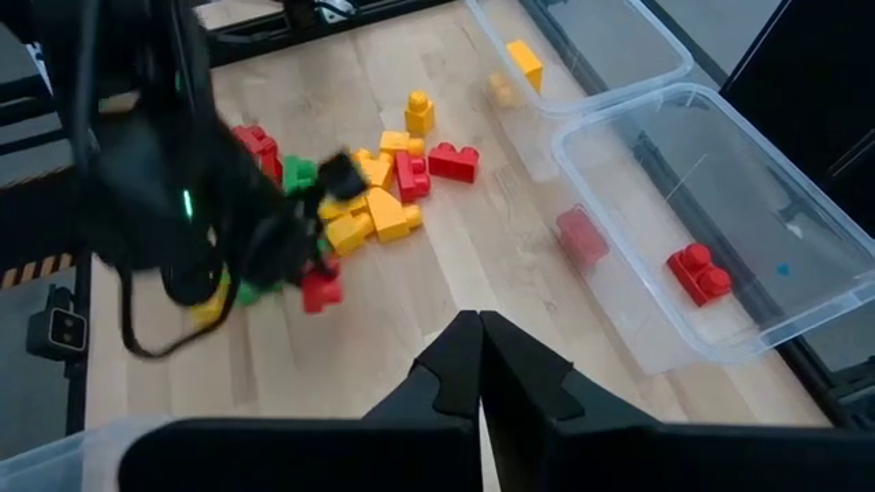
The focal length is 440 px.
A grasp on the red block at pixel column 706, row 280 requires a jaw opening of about 3.9 cm.
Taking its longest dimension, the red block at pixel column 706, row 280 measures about 6.1 cm.
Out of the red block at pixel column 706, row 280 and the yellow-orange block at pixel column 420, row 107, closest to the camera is the red block.
